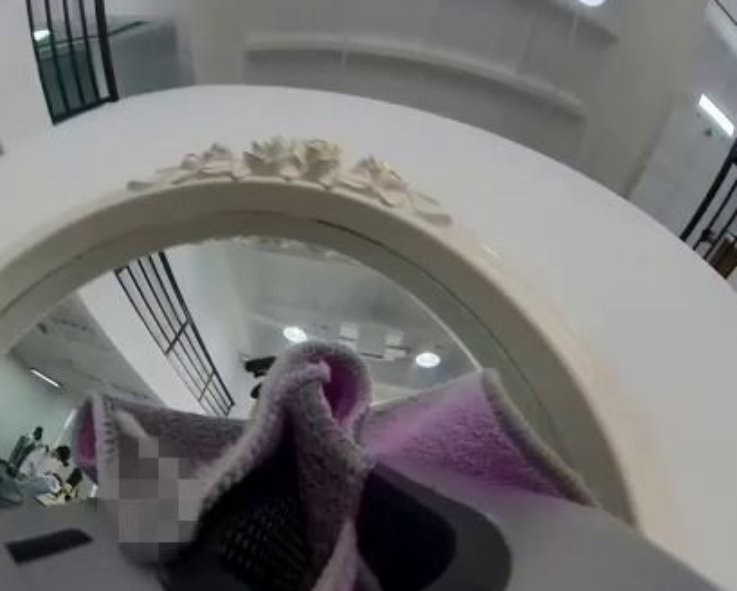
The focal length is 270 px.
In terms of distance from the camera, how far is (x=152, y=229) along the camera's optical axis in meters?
0.217

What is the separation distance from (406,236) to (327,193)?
0.083m

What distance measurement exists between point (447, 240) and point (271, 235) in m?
0.172

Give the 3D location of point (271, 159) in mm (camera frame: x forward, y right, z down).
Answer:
(245, -92, -135)

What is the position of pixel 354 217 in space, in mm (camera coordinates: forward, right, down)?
(236, -12, -69)

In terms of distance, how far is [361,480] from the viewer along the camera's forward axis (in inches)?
2.93

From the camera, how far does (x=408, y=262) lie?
0.222 metres

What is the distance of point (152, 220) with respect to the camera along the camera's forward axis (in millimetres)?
214

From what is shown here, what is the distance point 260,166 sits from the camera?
243 mm

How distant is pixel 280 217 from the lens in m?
0.255

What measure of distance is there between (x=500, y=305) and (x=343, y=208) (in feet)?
0.496

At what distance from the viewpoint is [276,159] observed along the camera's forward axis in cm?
24.5

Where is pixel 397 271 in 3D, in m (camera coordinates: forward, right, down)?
(0.235, 0.025, -0.021)

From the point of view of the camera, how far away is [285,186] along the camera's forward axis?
24.0 centimetres

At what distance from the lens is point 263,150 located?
24.7 cm
